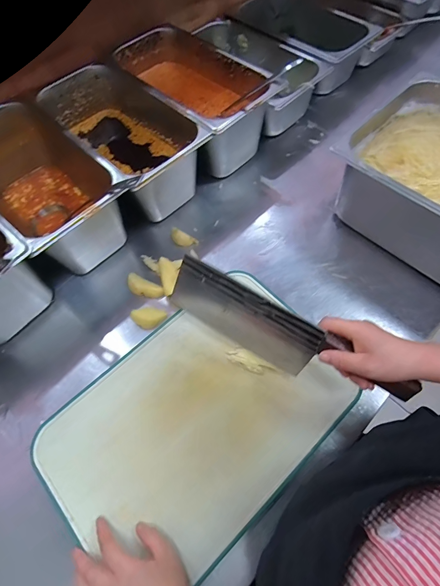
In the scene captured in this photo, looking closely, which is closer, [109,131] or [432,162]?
[432,162]

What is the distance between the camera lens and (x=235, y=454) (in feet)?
1.410

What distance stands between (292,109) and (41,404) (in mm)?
697

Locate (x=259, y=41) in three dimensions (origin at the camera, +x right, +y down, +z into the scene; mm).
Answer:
(84, -535, 690)

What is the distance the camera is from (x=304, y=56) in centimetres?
64.0

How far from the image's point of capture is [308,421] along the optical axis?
1.427 feet

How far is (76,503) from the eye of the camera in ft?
1.334

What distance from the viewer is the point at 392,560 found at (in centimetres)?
17.1

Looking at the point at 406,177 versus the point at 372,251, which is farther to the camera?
the point at 372,251

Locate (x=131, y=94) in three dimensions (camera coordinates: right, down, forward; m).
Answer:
(-0.172, -0.386, 0.633)

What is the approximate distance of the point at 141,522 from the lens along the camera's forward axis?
1.284 feet

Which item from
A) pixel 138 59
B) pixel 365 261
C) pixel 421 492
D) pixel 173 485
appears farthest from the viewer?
pixel 138 59

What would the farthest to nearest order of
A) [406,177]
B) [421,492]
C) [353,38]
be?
[353,38] → [406,177] → [421,492]

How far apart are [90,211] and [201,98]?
1.135 feet

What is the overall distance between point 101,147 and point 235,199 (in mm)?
266

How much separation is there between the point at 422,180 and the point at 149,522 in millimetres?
604

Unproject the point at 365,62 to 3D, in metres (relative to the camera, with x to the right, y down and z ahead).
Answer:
(0.354, -0.561, 0.789)

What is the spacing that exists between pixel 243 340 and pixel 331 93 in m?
0.638

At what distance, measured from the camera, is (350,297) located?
0.533 m

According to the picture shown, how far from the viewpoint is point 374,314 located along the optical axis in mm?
519

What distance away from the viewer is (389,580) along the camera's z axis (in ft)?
0.544

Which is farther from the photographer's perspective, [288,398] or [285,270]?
[285,270]

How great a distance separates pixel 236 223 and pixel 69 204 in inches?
12.23
